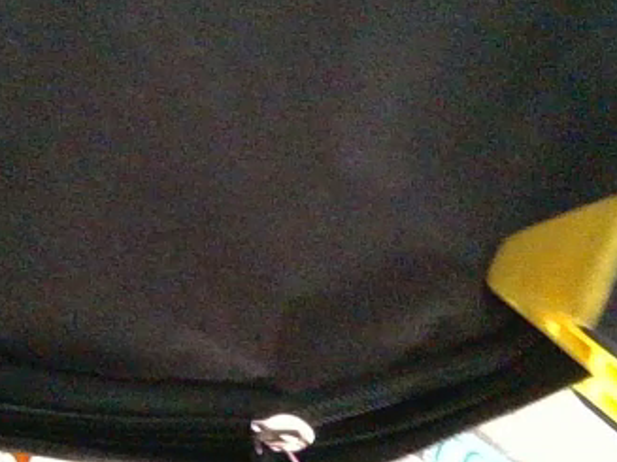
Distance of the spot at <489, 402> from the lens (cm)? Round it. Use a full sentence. The depth of the spot at <489, 402> is 20 centimetres.
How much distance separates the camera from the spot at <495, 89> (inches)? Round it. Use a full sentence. The spot at <495, 89> appears at a camera distance of 10 inches.
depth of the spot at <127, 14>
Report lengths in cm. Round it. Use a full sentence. From where the picture was taken, the spot at <127, 14> is about 20 centimetres away.
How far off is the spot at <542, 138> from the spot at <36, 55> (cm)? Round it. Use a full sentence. As the crow flies, the spot at <36, 55> to the spot at <542, 138> is 16 centimetres.
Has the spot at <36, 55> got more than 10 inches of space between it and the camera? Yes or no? No
